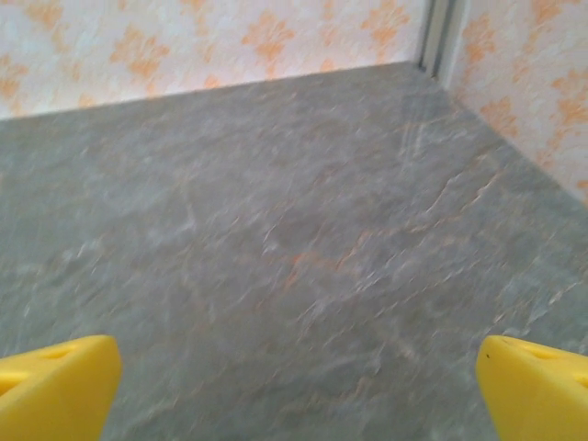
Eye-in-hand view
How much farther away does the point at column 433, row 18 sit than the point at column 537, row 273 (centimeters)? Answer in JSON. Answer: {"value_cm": 20.4}
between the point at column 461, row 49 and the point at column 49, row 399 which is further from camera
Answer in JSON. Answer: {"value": "point at column 461, row 49"}
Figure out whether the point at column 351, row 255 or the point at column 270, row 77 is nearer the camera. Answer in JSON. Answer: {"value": "point at column 351, row 255"}
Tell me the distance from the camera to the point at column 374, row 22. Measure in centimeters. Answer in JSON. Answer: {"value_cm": 42.4}
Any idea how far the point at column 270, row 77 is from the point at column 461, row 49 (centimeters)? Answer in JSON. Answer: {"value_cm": 22.8}
